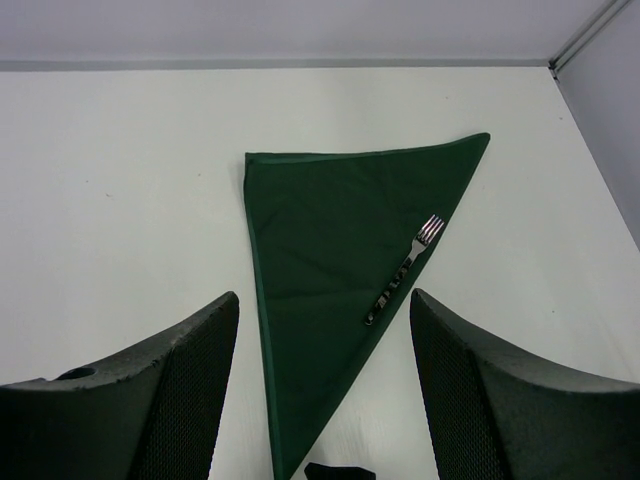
In this photo, of the point at (x=579, y=220) and the point at (x=267, y=342), the one closer to the camera is the point at (x=267, y=342).
The point at (x=579, y=220) and the point at (x=267, y=342) sit about 0.62 meters from each other.
In camera coordinates, the point at (x=111, y=187) has a depth of 0.56 meters.
The straight-line distance between the point at (x=278, y=129) and the point at (x=456, y=272) is 0.38 meters.
The actual distance between the point at (x=14, y=285) and the point at (x=111, y=187) is close to 0.17 meters.
The point at (x=14, y=285) sits 0.49 meters from the camera.
The range from the camera to the point at (x=456, y=272) is 0.64 meters.
The camera is separated from the point at (x=278, y=129) by 0.66 meters.
